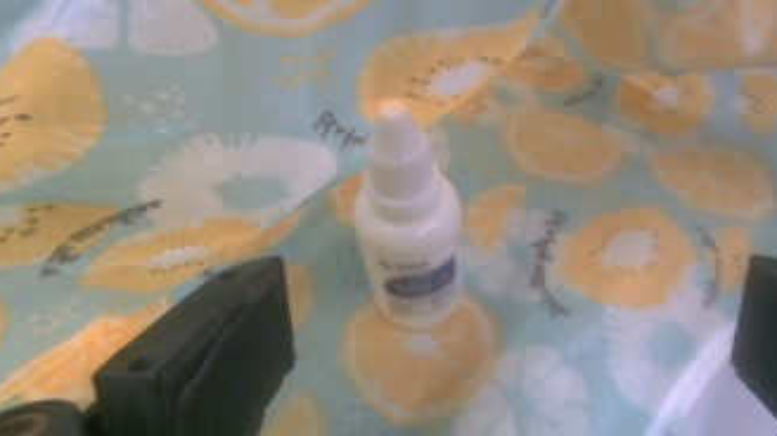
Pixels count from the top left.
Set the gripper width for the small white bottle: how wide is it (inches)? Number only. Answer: 1.2
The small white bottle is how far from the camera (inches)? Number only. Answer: 5.4
